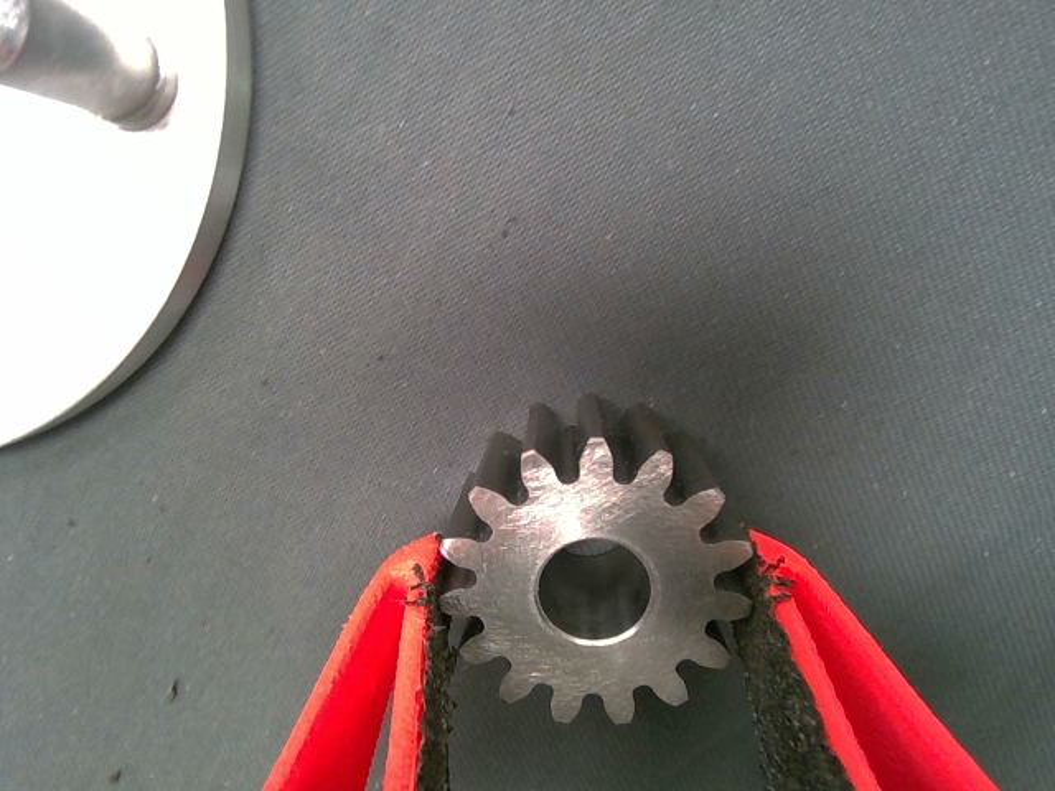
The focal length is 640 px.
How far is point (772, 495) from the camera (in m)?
0.107
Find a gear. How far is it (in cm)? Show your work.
Location: (595, 594)
Edge pixels: (484, 462), (683, 660)
Size in the image = sqrt((683 - 484)^2 + (660 - 462)^2) = 281 px
Real size: about 3.8 cm
Depth = focal length * real size / size in the image = 640 * 3.8 / 281 = 8.7 cm
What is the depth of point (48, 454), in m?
0.113
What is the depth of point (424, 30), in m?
0.095
